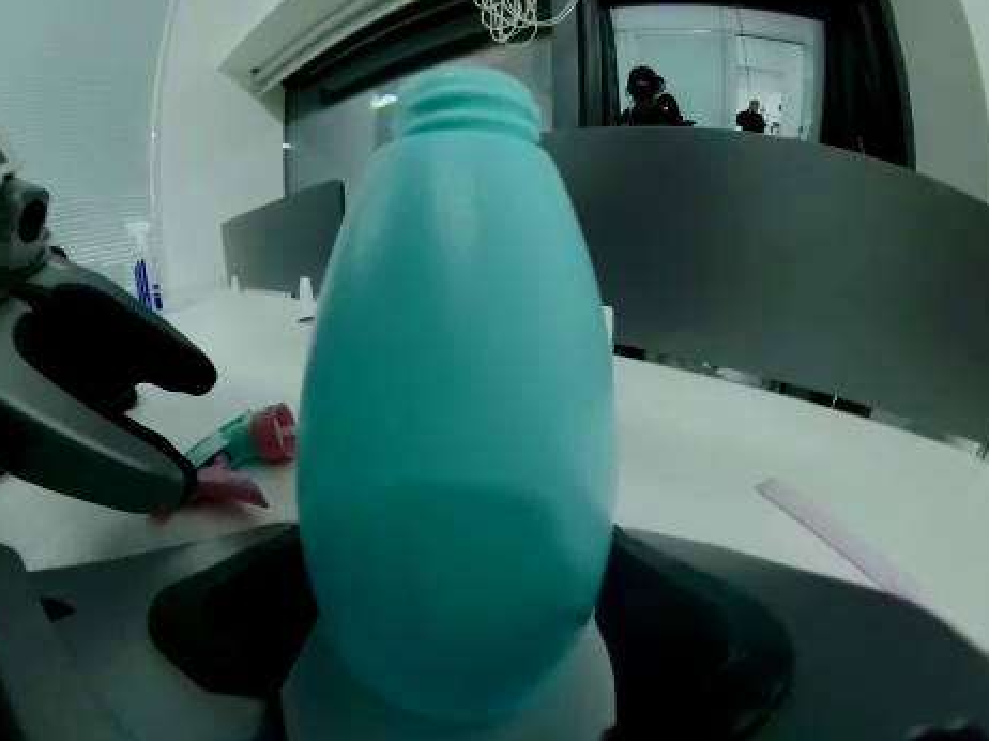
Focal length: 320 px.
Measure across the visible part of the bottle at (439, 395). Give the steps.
Physical size ≈ 6.0 cm
Edges: (302, 395), (611, 395)
Size in pixels = 611 - 302 = 309 px
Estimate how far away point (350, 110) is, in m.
1.178
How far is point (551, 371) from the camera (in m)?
0.053
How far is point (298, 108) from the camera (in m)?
1.222
